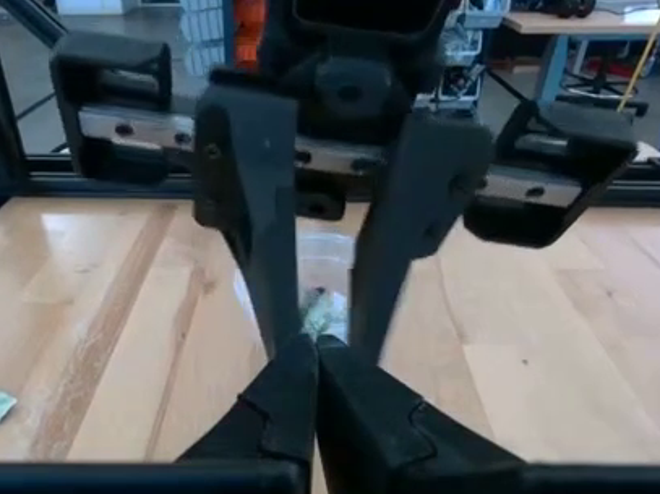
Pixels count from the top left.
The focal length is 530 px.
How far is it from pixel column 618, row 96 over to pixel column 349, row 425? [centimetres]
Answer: ~365.0 centimetres
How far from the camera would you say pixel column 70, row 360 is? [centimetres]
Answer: ~32.0 centimetres
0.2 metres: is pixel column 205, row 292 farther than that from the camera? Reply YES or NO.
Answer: YES
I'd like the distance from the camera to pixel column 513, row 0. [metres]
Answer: ~2.071 metres
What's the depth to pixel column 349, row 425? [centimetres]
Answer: ~7.6 centimetres
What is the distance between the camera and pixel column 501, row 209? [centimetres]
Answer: ~21.3 centimetres
